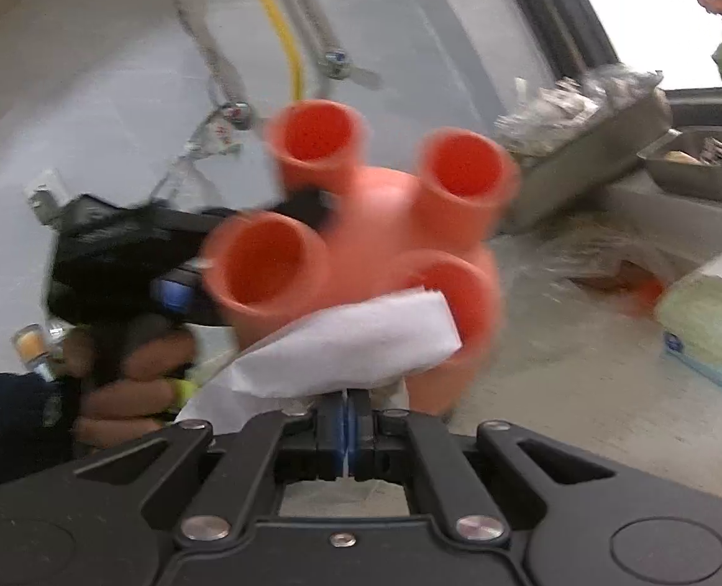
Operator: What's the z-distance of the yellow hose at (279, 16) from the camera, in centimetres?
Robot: 69.6 cm
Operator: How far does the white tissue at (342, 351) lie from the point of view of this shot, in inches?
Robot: 4.9 in
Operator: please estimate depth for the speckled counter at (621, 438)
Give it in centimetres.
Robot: 32.8 cm
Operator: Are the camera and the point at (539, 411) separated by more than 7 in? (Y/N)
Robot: Y
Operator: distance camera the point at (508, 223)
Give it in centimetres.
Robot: 56.6 cm
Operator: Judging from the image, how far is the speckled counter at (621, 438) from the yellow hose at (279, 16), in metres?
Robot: 0.785 m
